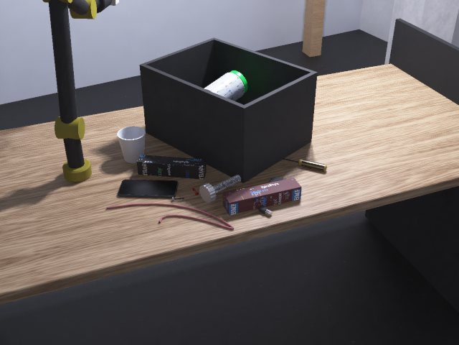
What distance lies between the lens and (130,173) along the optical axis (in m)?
1.563

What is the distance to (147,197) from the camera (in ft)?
4.811

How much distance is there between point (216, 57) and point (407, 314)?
1161 millimetres

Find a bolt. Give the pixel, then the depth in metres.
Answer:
[211,191], 1.424 metres

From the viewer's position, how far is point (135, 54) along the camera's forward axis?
385.3cm

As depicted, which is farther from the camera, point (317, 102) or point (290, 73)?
point (317, 102)

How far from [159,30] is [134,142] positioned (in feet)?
8.066

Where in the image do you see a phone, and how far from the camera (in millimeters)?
(148, 188), 1488 millimeters

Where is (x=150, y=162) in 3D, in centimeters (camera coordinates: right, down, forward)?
(-21.1, -2.6, 153.2)

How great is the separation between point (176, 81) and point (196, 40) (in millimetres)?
2573

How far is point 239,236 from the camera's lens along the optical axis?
1352mm

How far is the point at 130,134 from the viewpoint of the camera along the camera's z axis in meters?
1.625

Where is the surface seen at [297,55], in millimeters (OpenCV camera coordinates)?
(498, -856, 4233)

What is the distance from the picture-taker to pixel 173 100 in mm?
1591

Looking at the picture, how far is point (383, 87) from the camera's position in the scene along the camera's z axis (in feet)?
6.637

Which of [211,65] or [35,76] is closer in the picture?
[211,65]

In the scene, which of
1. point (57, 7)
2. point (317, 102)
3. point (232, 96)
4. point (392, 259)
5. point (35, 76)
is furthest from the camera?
point (35, 76)

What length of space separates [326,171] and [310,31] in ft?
9.039

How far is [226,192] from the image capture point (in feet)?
4.667
